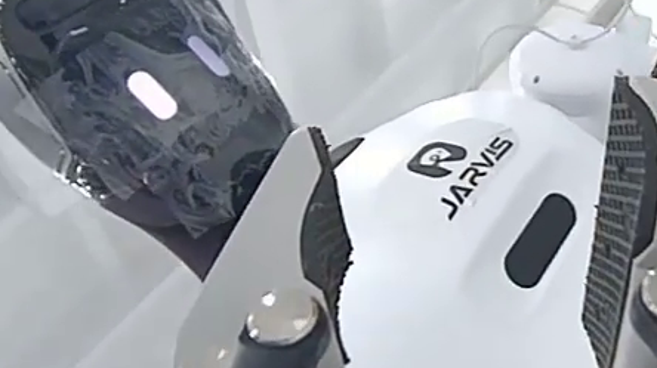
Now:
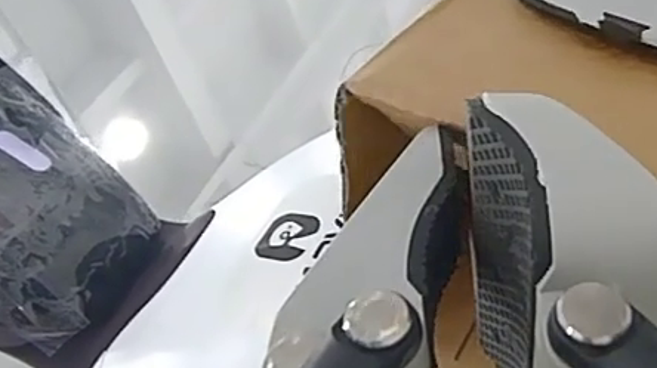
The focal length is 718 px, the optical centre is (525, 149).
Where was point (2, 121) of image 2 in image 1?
[197, 27]
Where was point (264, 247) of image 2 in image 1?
[415, 165]
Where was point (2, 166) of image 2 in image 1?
[193, 63]
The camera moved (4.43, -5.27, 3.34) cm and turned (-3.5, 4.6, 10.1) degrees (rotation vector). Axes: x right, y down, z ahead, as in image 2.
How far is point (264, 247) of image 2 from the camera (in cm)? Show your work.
Same point in image 1: (415, 165)
Lens distortion: small
With the camera's turn undone = (415, 165) rotated by (3.5, -4.6, -10.1) degrees = (356, 146)
Disparity in y = 146 - 247 = -101 px
Pixels from centre = 146 - 149 = -3 px
Depth = (focal length * move down - pixels from centre * move ahead) / disparity = (718 * (-5.27) - (-3) * 3.34) / (-101) = (-3783.86 - (-10.02)) / (-101) = -3773.84 / (-101) = 37.4 cm
